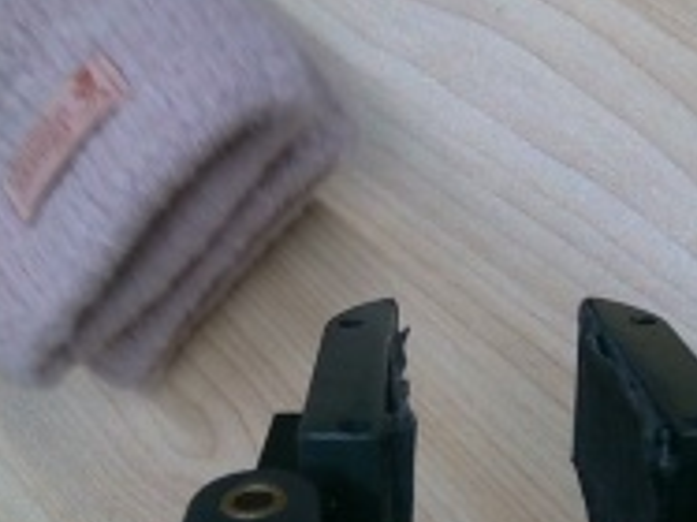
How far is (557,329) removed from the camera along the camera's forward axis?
17.2 centimetres

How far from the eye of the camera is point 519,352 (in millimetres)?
172

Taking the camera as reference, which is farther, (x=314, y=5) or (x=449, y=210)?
(x=314, y=5)

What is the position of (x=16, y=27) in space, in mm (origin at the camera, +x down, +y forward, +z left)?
(-42, 153, 59)

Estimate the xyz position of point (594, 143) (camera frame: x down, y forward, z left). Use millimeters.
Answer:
(-27, 185, -57)

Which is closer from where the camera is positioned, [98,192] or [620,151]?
[98,192]

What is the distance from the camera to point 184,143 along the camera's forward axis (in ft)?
0.48

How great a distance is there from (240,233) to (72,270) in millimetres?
33

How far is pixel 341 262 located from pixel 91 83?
0.212ft

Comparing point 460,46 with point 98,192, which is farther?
point 460,46

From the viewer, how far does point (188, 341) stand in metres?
0.18

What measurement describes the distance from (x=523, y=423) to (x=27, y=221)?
4.10 inches

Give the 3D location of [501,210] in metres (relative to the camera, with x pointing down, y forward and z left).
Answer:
(-0.011, 0.183, -0.035)

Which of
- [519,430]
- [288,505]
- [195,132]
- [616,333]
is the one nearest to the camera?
[288,505]

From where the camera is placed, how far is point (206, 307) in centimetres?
18.4

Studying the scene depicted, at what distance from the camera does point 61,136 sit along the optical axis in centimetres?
15.0

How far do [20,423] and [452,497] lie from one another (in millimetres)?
98

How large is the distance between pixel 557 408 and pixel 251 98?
0.287 ft

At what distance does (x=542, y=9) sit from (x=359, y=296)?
8.4 centimetres

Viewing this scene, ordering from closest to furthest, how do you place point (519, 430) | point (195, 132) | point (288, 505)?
point (288, 505) < point (195, 132) < point (519, 430)

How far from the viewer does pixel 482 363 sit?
0.17 meters

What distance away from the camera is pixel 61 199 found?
0.15m

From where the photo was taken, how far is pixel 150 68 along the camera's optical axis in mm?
150
